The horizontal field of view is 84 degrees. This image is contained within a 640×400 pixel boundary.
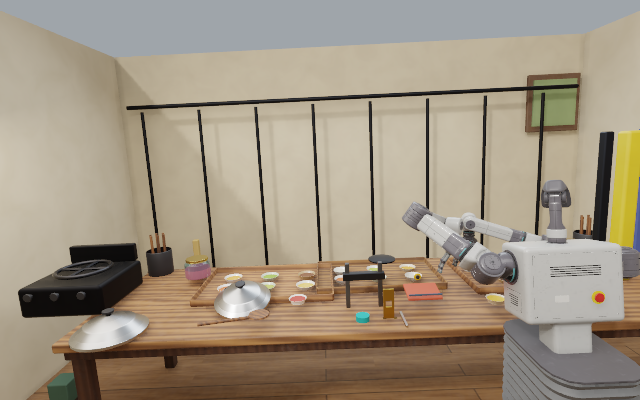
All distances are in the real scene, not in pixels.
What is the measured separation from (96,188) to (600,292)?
3.83m

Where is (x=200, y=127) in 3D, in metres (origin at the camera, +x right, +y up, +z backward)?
(-1.260, 0.765, -3.780)

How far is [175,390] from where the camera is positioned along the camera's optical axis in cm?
255.8

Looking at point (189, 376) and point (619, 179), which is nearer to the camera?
point (619, 179)

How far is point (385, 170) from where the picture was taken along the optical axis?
400.9cm

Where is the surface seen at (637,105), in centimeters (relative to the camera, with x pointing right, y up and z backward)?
(282.9, 84.2, -319.3)

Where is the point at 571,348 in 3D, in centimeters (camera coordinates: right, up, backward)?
(90.4, -53.4, -128.8)

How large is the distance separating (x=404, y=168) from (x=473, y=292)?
2091 mm

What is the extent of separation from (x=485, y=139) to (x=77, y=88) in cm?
399.0

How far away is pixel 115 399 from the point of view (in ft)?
8.19

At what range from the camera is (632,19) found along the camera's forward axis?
3204 mm

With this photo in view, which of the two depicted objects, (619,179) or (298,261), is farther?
(298,261)

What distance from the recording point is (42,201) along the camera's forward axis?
276.7cm

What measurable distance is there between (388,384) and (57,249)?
2779 millimetres

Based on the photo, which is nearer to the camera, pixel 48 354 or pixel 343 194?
pixel 48 354

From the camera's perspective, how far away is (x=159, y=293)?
2.33 metres

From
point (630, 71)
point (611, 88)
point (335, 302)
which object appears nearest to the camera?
point (335, 302)

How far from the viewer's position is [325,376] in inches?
103.66

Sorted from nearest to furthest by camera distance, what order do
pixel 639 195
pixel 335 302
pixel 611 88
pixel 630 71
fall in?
1. pixel 335 302
2. pixel 639 195
3. pixel 630 71
4. pixel 611 88

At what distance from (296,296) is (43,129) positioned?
244.0 centimetres

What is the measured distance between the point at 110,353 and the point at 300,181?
8.485ft

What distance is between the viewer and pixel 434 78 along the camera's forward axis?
385.2 centimetres

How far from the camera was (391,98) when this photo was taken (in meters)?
3.89
